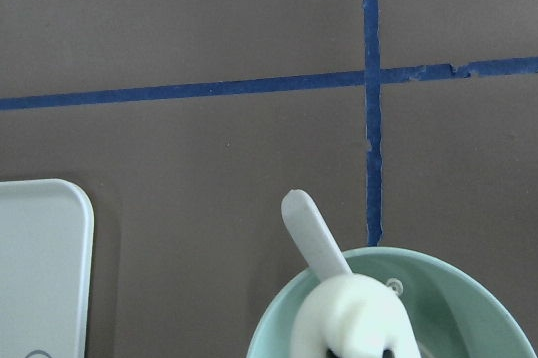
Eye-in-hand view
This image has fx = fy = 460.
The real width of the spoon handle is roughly 17 mm.
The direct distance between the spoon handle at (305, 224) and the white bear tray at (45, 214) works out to 233 mm.
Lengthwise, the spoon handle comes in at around 43 mm.
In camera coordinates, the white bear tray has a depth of 341 mm.
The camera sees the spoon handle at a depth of 217 mm.
